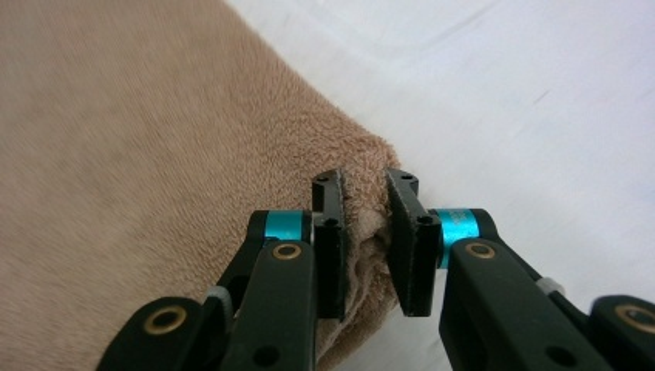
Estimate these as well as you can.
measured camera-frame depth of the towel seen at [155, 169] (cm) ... 16
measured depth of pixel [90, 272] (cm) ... 13
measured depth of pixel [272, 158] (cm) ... 14
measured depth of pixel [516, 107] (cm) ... 15
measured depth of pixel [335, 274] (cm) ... 8
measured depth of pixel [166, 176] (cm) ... 15
